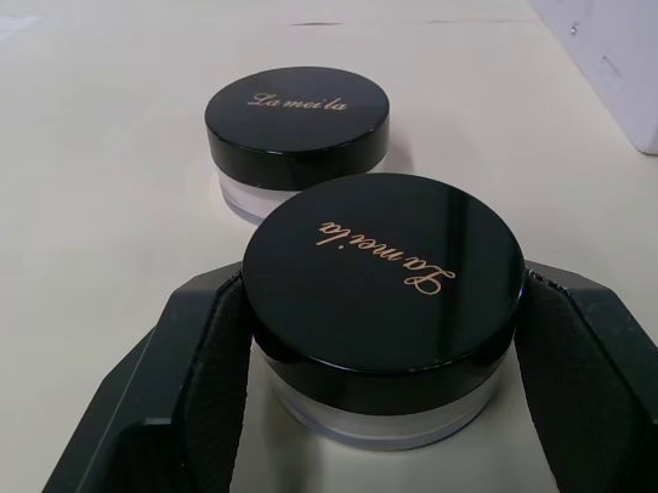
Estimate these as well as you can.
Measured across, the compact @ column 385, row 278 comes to 4.6 cm.
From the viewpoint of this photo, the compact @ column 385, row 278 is 8.3 cm away.
